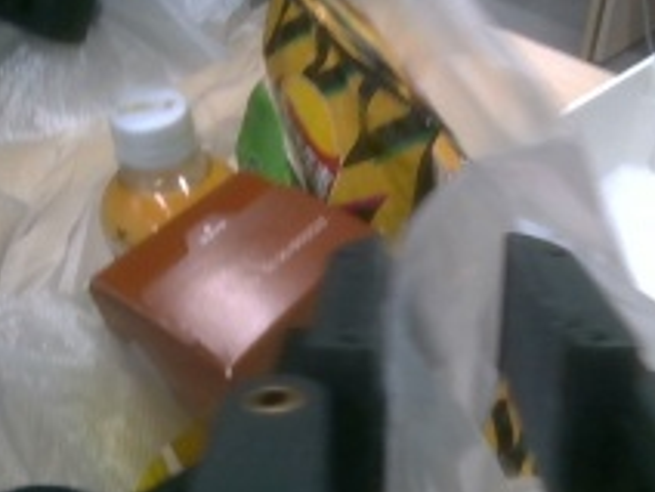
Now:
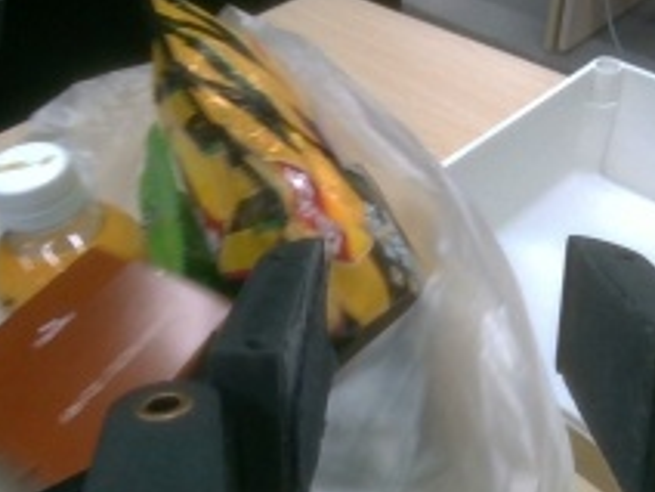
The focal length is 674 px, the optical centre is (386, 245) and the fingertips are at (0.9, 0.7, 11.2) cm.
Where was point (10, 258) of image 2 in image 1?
[125, 194]
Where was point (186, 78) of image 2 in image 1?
[313, 25]
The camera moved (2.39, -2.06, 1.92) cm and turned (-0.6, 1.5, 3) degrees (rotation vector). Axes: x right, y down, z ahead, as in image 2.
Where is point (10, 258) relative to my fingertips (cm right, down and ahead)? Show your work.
Same point in image 1: (125, 194)
Lens distortion: small
With the camera's turn undone = (125, 194) rotated by (0.6, -1.5, -3) degrees = (102, 201)
Disparity in x = 102 − 10 = 92 px
Pixels from centre = 102 − 386 = -284 px
Depth = (focal length × move right − pixels from centre × move ahead) ÷ disparity = (674 × 2.39 − (-284) × 1.92) ÷ 92 = (1610.86 − (-545.28)) ÷ 92 = 2156.14 ÷ 92 = 23.4 cm
Right of the camera = (x − centre x) × depth ÷ focal length = (10 − 386) × 23.4 ÷ 674 = -13.1 cm
Down from the camera = (y − centre y) × depth ÷ focal length = (258 − 245) × 23.4 ÷ 674 = 0.5 cm
From the fingertips = (right, down, depth) − fingertips = (-13.1, 0.5, 23.4) − (0.9, 0.7, 11.2) = (-14.0, -0.2, 12.2) cm
Between the fingers? no
